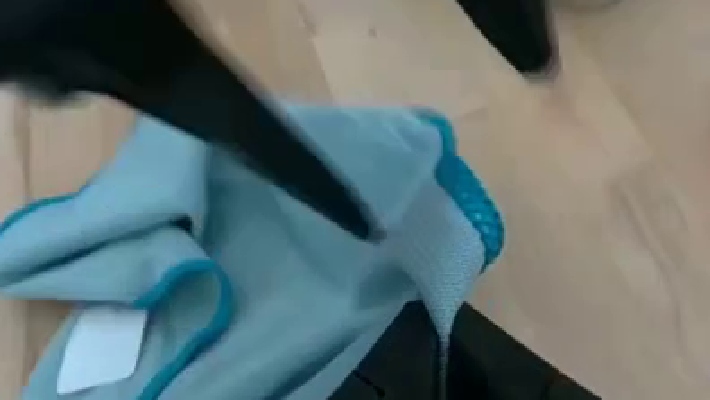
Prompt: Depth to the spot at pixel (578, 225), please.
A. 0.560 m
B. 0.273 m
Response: B. 0.273 m

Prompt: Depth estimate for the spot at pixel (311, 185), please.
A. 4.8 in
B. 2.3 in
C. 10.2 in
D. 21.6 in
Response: A. 4.8 in

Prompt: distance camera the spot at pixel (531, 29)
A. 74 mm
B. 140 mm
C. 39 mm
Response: B. 140 mm

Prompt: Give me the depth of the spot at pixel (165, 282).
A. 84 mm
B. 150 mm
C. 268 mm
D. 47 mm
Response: C. 268 mm

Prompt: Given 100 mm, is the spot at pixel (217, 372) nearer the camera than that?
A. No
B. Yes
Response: A. No

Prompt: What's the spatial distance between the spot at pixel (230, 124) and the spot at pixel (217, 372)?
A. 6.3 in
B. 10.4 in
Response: A. 6.3 in

